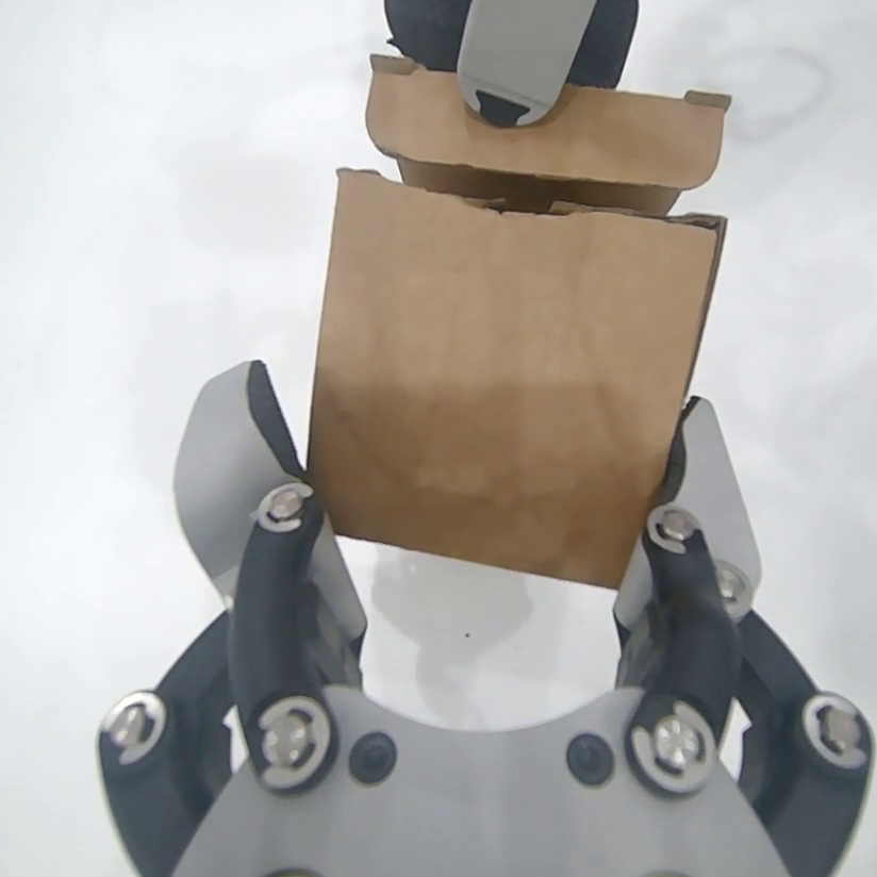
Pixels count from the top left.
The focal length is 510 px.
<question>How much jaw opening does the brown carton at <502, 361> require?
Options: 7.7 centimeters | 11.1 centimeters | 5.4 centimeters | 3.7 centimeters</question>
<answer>7.7 centimeters</answer>
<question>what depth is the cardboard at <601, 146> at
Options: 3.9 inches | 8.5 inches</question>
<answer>3.9 inches</answer>
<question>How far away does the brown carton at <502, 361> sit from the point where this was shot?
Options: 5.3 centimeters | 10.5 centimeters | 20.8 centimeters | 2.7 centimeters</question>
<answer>10.5 centimeters</answer>
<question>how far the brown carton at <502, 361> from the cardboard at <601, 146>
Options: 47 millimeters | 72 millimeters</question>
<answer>47 millimeters</answer>
